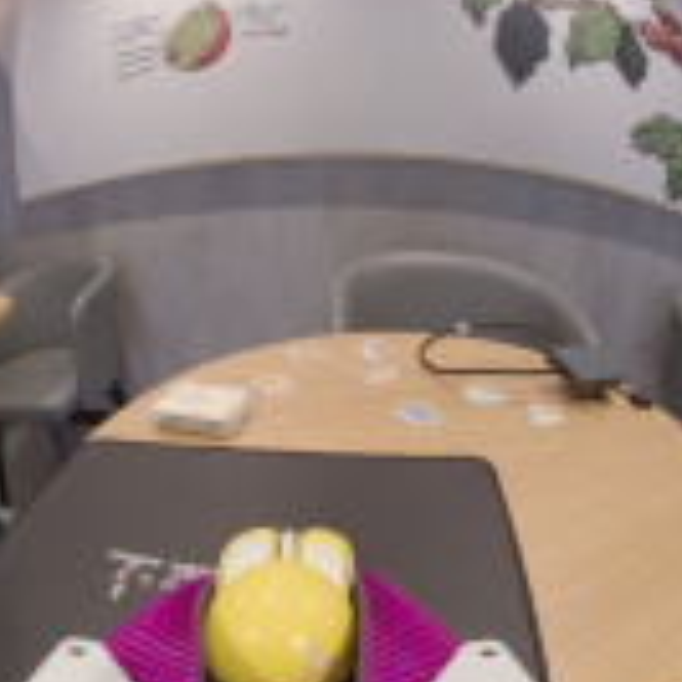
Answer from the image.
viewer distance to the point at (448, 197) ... 129.4 centimetres
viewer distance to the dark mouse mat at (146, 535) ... 20.9 centimetres
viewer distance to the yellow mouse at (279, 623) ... 10.2 centimetres
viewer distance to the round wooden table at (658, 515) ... 23.0 centimetres
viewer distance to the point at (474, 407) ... 36.7 centimetres
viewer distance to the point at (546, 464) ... 28.9 centimetres
